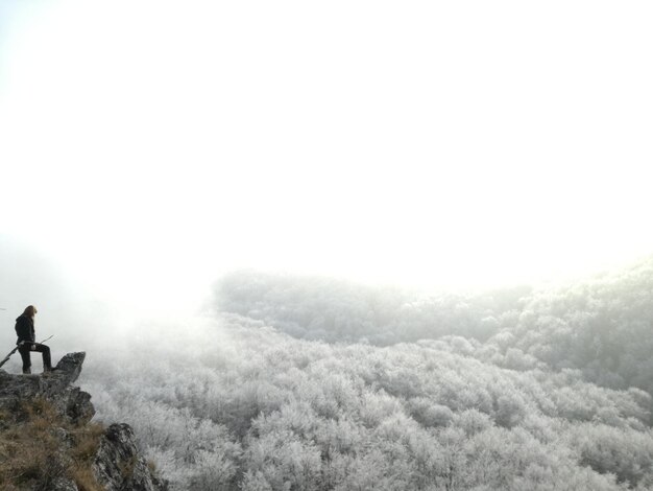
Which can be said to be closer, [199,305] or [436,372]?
[436,372]

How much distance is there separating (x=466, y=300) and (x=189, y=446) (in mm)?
32010

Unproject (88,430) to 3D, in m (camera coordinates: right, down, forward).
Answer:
(-5.36, 4.16, 8.00)

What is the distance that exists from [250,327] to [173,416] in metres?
20.8

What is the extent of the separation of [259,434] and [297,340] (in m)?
17.5

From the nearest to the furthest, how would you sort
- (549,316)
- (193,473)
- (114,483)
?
(114,483), (193,473), (549,316)

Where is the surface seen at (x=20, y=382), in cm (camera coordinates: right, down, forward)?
(-728, 326, 846)

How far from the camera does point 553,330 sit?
28609 mm

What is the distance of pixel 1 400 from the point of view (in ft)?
25.1

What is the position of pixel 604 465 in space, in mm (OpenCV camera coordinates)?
(12120, 9574, 15516)

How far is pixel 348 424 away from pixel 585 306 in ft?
79.7

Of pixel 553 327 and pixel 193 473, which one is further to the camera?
pixel 553 327

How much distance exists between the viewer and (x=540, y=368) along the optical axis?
2583 centimetres

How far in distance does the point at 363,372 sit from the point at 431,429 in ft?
22.6

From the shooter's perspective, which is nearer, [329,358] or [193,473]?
[193,473]

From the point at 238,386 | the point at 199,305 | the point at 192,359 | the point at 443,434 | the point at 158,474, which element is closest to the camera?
the point at 158,474

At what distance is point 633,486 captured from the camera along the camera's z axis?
14547 mm

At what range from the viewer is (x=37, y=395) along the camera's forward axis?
8148mm

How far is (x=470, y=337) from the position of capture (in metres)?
32.7

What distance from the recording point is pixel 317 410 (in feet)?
60.2

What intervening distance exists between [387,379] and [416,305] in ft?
58.1

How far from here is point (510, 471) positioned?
1418cm

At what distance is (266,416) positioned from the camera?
17.5m
